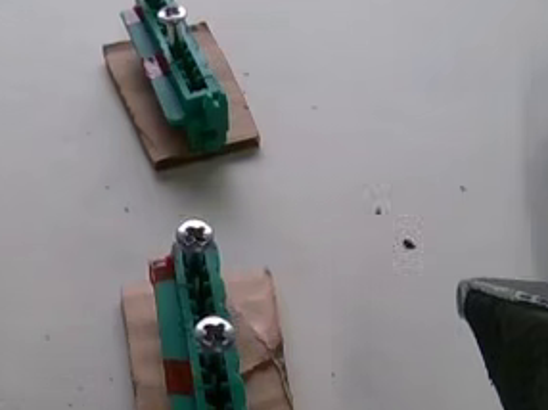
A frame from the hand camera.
Is the distance from the camera to the green screw holder at 209,399 greater than the distance to the surface at 225,171? -> no
Is the surface at 159,265 at less than 31 centimetres from the camera? -> yes
What depth does the camera see the surface at 140,68 at? -> approximately 18.4 centimetres
